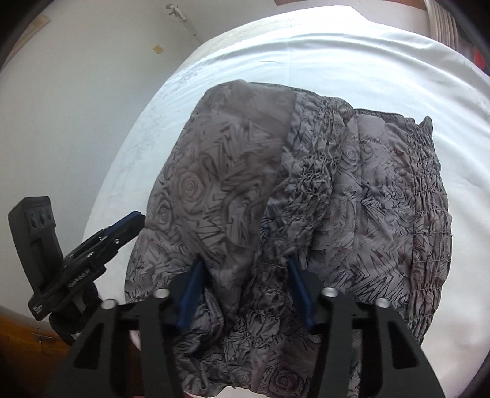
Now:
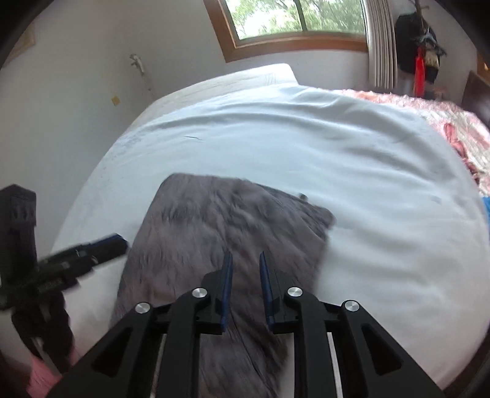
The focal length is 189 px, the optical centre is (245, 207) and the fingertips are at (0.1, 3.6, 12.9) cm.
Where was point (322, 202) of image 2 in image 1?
[449, 150]
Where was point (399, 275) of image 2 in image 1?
out of view
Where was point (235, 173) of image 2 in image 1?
[340, 95]
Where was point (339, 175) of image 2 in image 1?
[457, 124]
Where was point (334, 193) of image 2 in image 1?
[459, 142]
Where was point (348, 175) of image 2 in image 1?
[466, 128]
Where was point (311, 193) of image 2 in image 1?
[438, 135]
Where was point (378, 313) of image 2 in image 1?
out of view
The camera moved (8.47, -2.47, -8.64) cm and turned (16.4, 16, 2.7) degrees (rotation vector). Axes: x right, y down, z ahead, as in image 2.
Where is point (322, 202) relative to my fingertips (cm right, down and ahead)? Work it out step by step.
Same point in image 1: (449, 150)
Lens distortion: too large to triangulate
Estimated depth ≈ 26.0 cm
Right of the camera ≈ 11.3 cm
Down from the camera ≈ -0.8 cm
Offset = (right, down, depth) - fingertips = (11.3, -0.8, 26.0) - (0.1, 3.6, 12.9) = (11.2, -4.4, 13.1) cm
If I closed now, would that point be between the fingertips? no
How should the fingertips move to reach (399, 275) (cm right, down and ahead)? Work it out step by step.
Same point in image 1: out of view, so can't triangulate
Estimated depth ≈ 16.8 cm
Right of the camera ≈ 19.7 cm
Down from the camera ≈ 8.7 cm
Offset = (right, down, depth) - fingertips = (19.7, 8.7, 16.8) - (0.1, 3.6, 12.9) = (19.6, 5.1, 3.9) cm
If I closed now, would that point be between the fingertips? no
